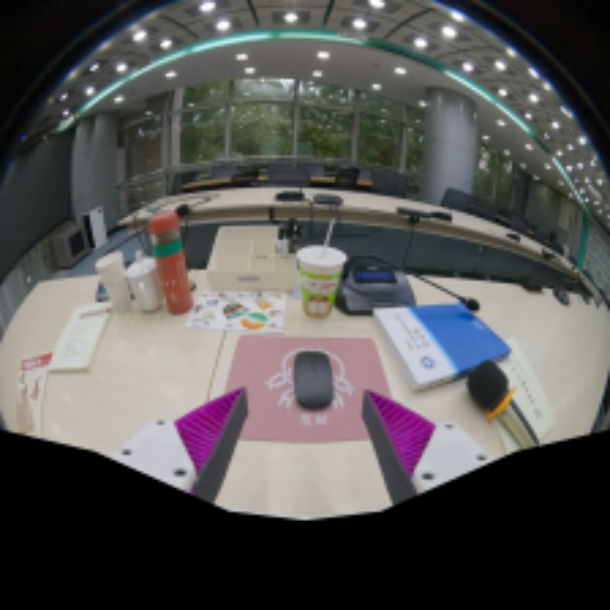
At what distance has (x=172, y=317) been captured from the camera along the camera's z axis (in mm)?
476

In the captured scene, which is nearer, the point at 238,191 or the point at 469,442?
the point at 469,442

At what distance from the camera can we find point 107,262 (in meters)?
0.397

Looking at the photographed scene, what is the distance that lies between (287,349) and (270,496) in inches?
10.13

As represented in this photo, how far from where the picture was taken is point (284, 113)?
3661mm

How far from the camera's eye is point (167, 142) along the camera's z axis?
3.438 meters

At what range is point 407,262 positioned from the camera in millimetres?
2041

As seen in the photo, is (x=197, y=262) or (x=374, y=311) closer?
(x=374, y=311)

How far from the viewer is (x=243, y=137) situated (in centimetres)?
385.0

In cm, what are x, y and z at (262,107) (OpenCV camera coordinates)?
(-86.7, -399.6, 351.3)

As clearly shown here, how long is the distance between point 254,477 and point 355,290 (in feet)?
1.398

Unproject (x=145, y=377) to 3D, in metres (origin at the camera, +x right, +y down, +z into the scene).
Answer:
(-0.281, 0.128, 0.334)

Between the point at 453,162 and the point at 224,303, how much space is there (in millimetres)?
3959

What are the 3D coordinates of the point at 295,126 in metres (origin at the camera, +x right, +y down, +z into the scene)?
(-0.205, -3.641, 3.876)

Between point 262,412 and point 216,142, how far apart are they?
5213 mm

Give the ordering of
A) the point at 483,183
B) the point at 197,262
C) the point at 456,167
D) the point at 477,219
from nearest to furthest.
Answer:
the point at 197,262 < the point at 477,219 < the point at 456,167 < the point at 483,183

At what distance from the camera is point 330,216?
1.523 m

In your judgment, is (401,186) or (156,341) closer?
(156,341)

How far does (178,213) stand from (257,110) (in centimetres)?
489.7

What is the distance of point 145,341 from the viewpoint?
40.5 centimetres

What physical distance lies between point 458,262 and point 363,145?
3726mm

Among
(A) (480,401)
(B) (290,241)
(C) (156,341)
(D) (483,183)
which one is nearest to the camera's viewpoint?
(A) (480,401)

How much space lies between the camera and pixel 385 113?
148.00 inches
